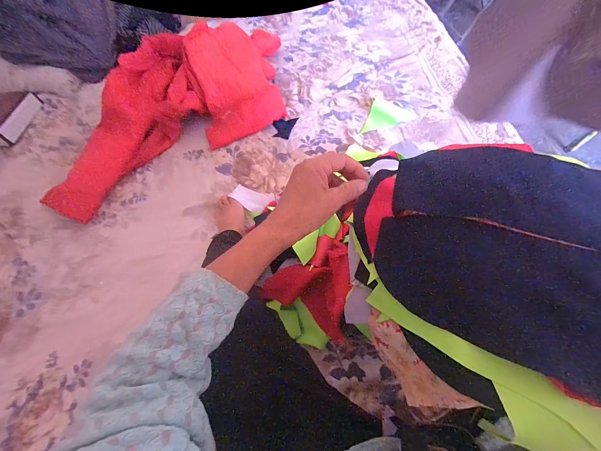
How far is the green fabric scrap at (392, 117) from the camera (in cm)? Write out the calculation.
Opposite edges: (361, 129), (417, 116)
Physical size ≈ 18.7 cm
Size in pixels = √((417 − 361)² + (129 − 116)²) = 57 px
Focal length ≈ 260 px
Depth = focal length × physical size ÷ size in pixels = 260 × 18.7 ÷ 57 = 85.3 cm
